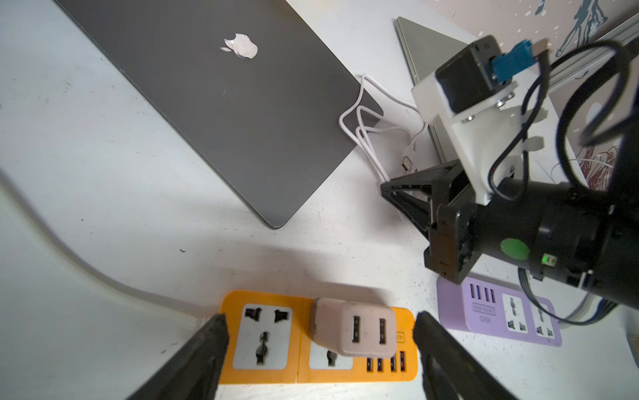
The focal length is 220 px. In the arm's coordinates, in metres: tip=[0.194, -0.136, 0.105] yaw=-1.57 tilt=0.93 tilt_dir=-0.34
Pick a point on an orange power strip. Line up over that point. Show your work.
Orange power strip: pixel (266, 301)
Spot straight below the gripper: (277, 312)
Error right in the image ≈ -0.008 m
Error up in the image ≈ 0.007 m
Image right, in the arm's axes = (cos(yaw), sin(yaw)) = (cos(-1.57), sin(-1.57)) = (0.001, -1.000)
Image up, in the arm's axes = (-sin(yaw), cos(yaw)) = (1.000, 0.001)
Move = error right · image right + error up · image up = -0.008 · (0.001, -1.000) + 0.007 · (1.000, 0.001) = (0.007, 0.008) m
Target = tip + move = (0.194, -0.136) + (0.007, 0.008) = (0.201, -0.128) m
Distance to move = √(0.007² + 0.008²) = 0.011 m
Lined up before moving (within 0.02 m)? 0.011 < 0.02, so yes
